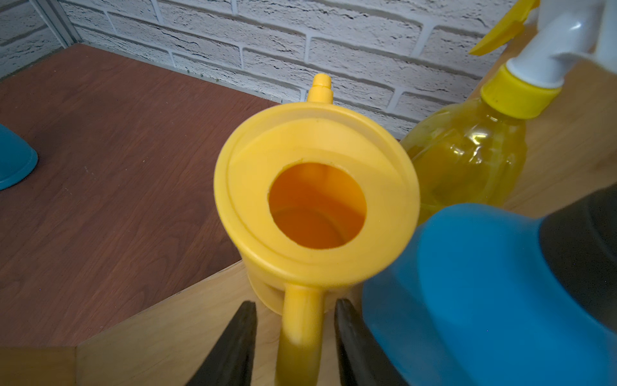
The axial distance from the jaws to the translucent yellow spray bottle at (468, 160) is 7 cm.
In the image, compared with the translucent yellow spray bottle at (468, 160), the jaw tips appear lower.
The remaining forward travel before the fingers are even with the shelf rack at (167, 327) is 4 cm.
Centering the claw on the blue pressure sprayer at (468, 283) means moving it 7 cm right and 2 cm up.
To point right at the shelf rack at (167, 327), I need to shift 10 cm left and 8 cm down.
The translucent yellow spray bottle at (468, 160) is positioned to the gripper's right.
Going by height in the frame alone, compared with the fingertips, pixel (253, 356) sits lower.
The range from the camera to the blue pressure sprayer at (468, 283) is 9 cm.
